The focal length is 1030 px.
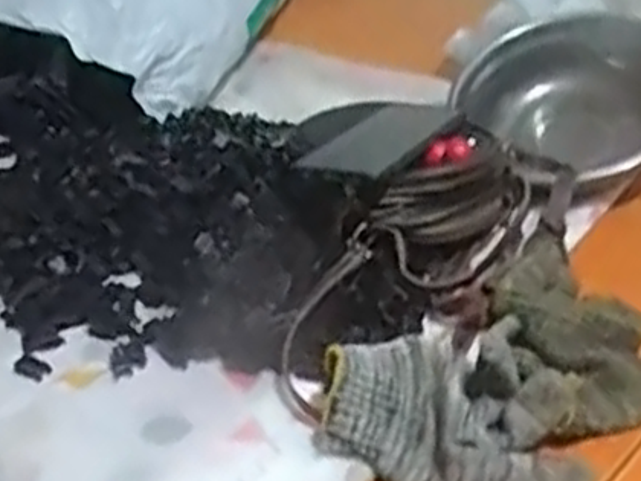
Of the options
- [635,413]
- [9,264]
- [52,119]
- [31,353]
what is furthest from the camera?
[52,119]

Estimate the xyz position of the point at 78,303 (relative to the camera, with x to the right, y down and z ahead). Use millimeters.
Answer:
(-184, 48, 781)

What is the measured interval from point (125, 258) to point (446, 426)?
34.2 cm

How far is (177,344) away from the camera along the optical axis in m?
0.730

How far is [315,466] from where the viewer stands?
615 millimetres

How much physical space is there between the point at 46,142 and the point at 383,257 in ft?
1.414

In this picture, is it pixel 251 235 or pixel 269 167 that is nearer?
pixel 251 235

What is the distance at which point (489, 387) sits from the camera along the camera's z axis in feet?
2.124

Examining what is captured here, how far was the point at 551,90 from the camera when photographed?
92.9 centimetres

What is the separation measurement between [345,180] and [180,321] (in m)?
0.159

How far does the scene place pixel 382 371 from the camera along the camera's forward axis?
0.628 meters

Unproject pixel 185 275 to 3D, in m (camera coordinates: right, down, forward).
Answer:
(-0.104, 0.027, 0.793)

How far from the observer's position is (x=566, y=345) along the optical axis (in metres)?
0.664

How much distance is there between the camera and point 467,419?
1.946 ft

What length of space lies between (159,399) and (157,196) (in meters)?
0.245

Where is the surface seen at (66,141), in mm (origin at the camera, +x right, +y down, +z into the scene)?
(-252, -98, 1017)

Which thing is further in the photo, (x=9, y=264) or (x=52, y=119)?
(x=52, y=119)

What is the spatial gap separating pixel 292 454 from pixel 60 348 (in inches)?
8.22

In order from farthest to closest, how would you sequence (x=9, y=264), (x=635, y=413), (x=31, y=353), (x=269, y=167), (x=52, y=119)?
1. (x=52, y=119)
2. (x=269, y=167)
3. (x=9, y=264)
4. (x=31, y=353)
5. (x=635, y=413)

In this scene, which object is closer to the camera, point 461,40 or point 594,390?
point 594,390

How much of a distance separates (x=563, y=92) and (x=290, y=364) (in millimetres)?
402

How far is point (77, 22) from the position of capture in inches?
39.30

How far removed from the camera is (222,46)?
1.061 metres
